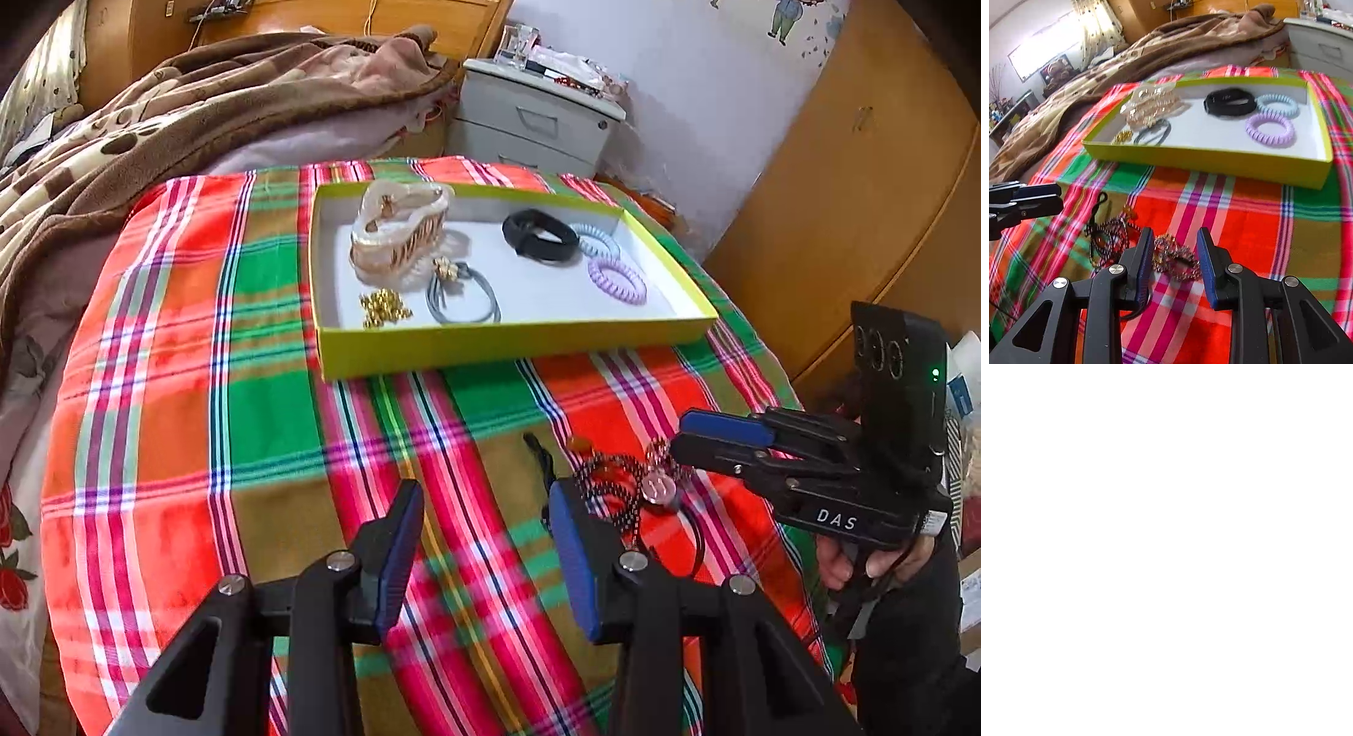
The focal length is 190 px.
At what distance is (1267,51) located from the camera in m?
0.584

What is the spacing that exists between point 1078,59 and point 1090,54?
0.599 ft

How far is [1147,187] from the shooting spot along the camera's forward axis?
0.609 ft

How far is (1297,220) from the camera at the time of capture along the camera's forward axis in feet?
0.376

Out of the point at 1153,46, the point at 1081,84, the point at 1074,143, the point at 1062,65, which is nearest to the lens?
the point at 1074,143

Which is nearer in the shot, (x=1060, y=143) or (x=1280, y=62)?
(x=1060, y=143)

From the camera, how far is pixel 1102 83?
552 millimetres

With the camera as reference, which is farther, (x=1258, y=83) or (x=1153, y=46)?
(x=1153, y=46)

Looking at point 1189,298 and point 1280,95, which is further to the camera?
point 1280,95

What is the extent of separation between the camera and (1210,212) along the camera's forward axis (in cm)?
14.5

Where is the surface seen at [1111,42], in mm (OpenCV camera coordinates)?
(-813, -1887, 1945)

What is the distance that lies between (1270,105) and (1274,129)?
0.053 meters

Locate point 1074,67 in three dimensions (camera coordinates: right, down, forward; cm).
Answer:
(-125.0, -148.2, 187.8)

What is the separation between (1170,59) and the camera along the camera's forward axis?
20.52 inches

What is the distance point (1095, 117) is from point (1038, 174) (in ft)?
0.549

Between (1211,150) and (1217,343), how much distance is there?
0.138m

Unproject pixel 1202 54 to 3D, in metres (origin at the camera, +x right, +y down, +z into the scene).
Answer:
(0.101, -0.424, 0.518)

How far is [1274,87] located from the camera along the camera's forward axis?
0.198 metres

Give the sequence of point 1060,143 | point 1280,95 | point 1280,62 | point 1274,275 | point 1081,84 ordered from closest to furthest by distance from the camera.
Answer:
point 1274,275, point 1280,95, point 1060,143, point 1280,62, point 1081,84

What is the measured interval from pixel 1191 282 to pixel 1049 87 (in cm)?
247.3

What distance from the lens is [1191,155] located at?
15.8 cm

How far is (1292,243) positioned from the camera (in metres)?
0.106

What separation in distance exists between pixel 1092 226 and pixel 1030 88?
9.107ft
